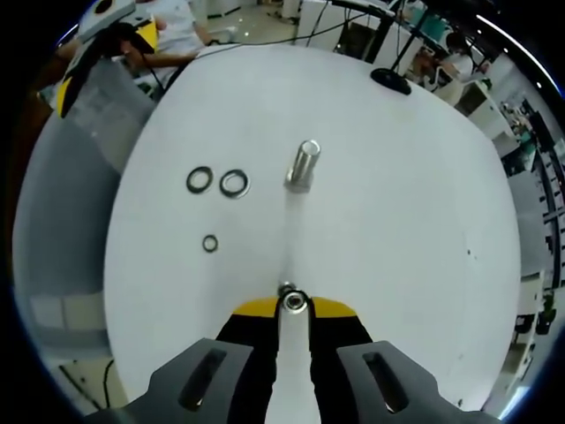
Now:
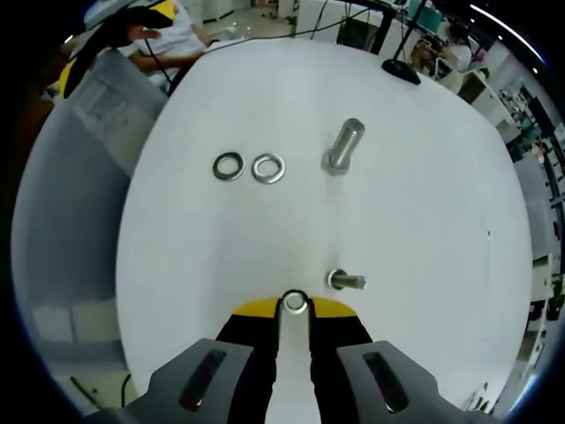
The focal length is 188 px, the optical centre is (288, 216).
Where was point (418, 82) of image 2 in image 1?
[408, 92]
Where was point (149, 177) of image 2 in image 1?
[134, 186]
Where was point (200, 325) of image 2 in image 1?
[171, 320]
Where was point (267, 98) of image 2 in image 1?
[244, 111]
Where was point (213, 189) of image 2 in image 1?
[186, 201]
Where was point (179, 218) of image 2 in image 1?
[157, 226]
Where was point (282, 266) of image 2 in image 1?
[241, 275]
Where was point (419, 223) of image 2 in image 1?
[385, 241]
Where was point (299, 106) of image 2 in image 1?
[274, 120]
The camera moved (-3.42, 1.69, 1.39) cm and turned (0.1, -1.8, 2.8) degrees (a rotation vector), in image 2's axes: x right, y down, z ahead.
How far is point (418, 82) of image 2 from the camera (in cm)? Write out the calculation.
Same point in image 1: (408, 92)
Lens distortion: too large to triangulate
Estimated depth ≈ 28.0 cm
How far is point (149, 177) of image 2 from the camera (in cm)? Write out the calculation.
Same point in image 1: (134, 186)
Lens distortion: too large to triangulate
Estimated depth ≈ 18.3 cm
